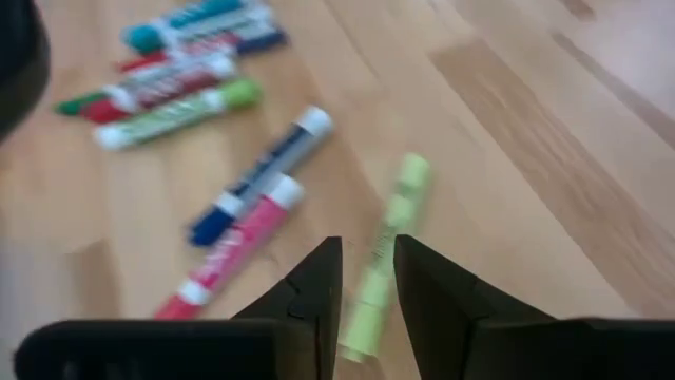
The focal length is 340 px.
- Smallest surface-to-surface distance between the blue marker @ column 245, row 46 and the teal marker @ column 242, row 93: 4.2 centimeters
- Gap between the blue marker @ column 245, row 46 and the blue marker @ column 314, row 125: 9.0 centimeters
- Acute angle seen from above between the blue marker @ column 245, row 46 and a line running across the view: 14 deg
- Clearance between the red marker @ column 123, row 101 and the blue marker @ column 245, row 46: 1.7 centimeters
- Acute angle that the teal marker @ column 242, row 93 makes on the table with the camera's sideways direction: 19 deg
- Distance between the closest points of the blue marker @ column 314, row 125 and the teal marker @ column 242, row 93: 4.8 centimeters
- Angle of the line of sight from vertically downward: 26 deg
